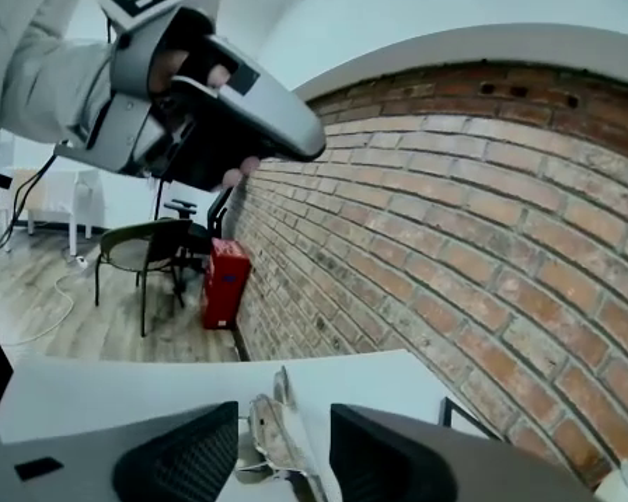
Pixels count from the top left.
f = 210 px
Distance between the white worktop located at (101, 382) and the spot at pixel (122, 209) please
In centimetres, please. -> 257.8 cm
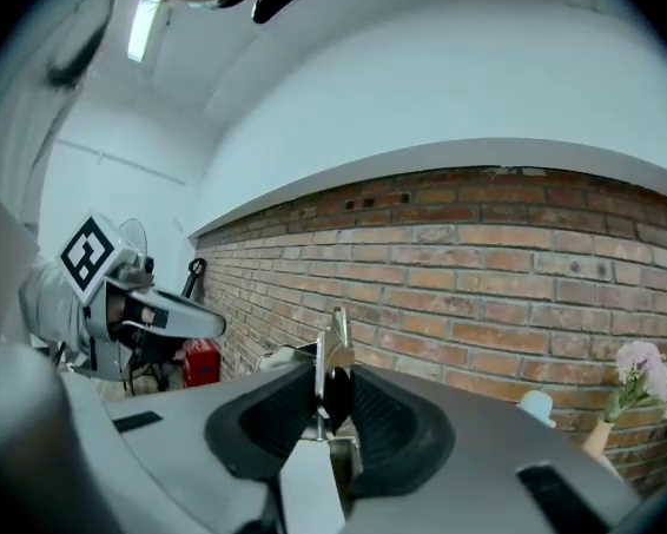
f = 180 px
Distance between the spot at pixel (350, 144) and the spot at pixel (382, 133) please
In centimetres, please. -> 9.8 cm
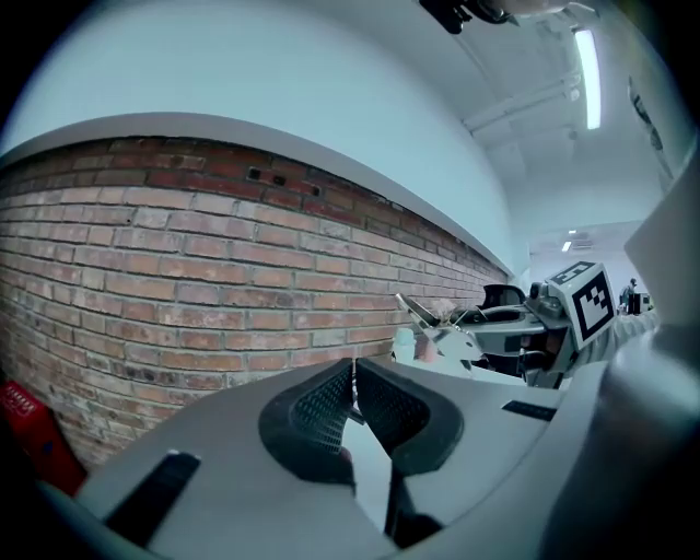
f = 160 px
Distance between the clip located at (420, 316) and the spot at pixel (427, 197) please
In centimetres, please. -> 55.4 cm
